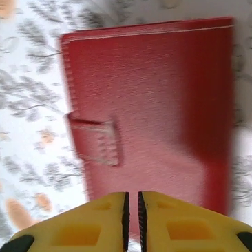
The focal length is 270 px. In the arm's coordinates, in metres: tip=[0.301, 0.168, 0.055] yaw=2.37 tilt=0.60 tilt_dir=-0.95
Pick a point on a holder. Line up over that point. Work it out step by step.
Holder: pixel (150, 115)
Spot straight below the gripper: (167, 167)
Error right in the picture ≈ -0.008 m
Error up in the picture ≈ 0.023 m
Picture right, in the arm's axes = (cos(yaw), sin(yaw)) = (cos(2.37), sin(2.37)) = (-0.717, 0.697)
Picture up, in the arm's axes = (-sin(yaw), cos(yaw)) = (-0.697, -0.717)
Move = error right × picture right + error up × picture up = -0.008 × (-0.717, 0.697) + 0.023 × (-0.697, -0.717) = (-0.010, -0.022) m
Goal = tip + move = (0.301, 0.168) + (-0.010, -0.022) = (0.291, 0.146) m
Distance to move = √((-0.010)² + (-0.022)²) = 0.024 m
Lined up before moving (within 0.02 m)? 0.024 ≥ 0.02, so no
